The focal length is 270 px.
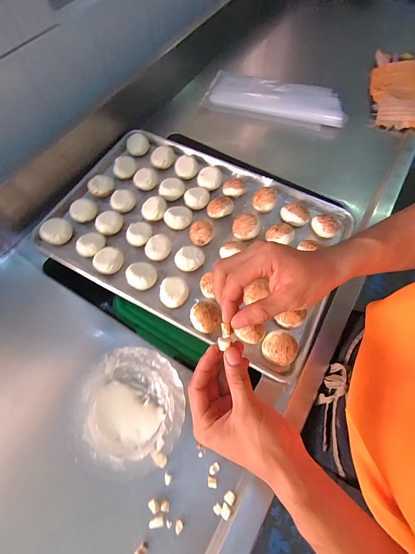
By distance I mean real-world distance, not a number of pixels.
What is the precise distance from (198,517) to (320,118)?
94.0 cm

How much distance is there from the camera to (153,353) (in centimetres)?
47.1

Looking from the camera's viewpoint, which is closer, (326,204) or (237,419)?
(237,419)

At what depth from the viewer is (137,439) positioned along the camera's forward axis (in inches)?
17.07

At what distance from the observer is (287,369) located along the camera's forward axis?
471 millimetres

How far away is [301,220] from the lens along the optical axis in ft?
1.906

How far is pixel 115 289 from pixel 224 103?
2.109 feet

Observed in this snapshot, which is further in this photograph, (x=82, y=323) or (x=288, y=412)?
(x=82, y=323)

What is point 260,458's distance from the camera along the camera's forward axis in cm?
22.7

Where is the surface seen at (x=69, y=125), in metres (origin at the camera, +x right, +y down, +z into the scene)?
(-0.339, -0.373, 0.659)

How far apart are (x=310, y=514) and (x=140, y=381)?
324 mm

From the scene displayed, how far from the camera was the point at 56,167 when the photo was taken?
2.121ft

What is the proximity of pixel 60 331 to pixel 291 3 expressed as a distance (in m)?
1.509

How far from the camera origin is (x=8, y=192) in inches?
24.25

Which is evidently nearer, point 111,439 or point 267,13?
point 111,439

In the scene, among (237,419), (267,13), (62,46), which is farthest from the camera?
(267,13)

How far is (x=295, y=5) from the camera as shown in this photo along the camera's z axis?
3.683 ft

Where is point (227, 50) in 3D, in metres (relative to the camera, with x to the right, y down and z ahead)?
(0.083, -0.931, 1.096)

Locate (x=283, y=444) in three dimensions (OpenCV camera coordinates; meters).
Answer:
(0.067, 0.147, 0.235)

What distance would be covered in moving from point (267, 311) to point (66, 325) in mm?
647

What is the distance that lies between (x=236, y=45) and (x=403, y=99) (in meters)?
0.698

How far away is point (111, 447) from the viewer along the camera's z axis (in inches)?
16.79

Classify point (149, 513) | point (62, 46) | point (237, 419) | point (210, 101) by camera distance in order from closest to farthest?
point (237, 419) → point (149, 513) → point (62, 46) → point (210, 101)
